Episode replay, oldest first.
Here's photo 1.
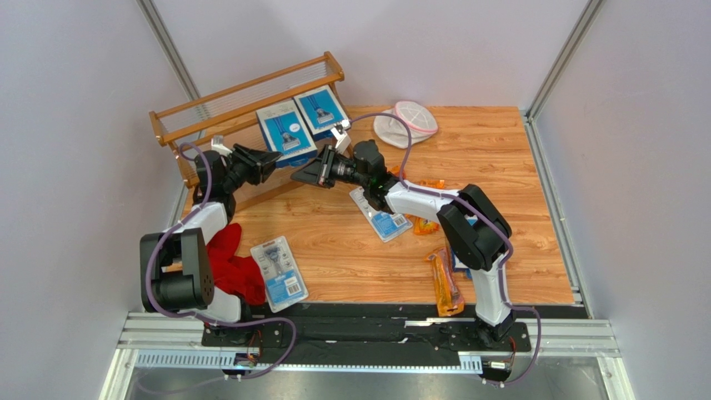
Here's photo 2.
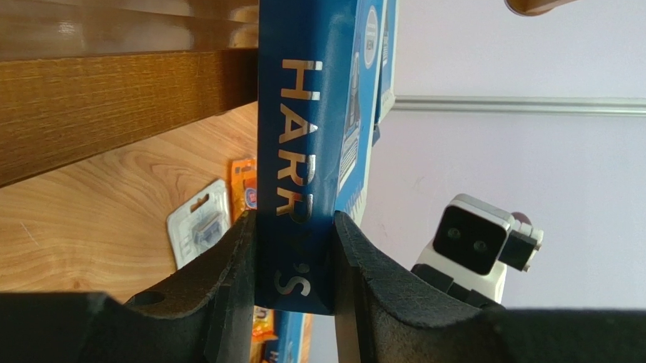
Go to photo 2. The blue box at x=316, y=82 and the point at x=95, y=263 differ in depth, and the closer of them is the blue box at x=316, y=82.
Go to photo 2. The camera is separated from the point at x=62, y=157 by 7.1 cm.
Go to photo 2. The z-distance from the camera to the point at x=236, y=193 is 47.6 cm.
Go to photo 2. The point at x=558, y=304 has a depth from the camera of 86.5 cm.
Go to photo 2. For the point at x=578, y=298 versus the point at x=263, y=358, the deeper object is the point at x=578, y=298.
